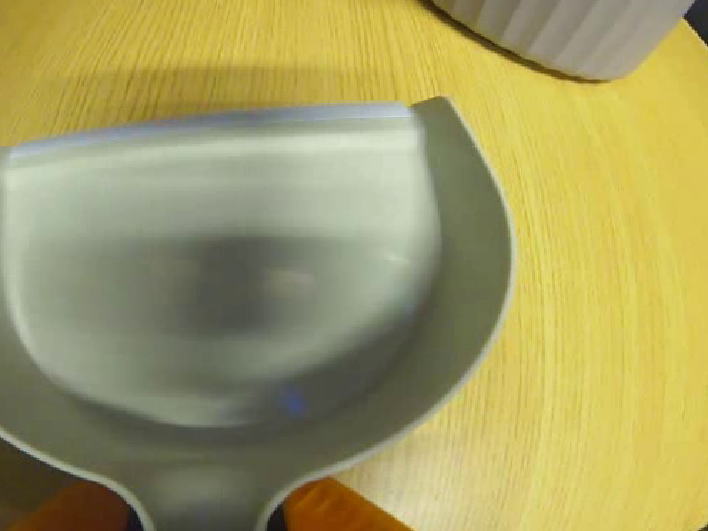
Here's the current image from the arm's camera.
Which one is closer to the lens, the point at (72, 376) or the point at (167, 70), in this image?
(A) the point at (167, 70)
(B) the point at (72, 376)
(B)
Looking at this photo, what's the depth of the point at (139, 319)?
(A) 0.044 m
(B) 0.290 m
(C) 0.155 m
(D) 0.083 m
(C)
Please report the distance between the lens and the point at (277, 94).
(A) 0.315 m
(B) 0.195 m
(B)
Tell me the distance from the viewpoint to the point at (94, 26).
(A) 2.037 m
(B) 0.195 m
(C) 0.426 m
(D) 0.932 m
(B)
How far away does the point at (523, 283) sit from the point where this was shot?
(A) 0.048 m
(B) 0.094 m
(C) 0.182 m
(C)
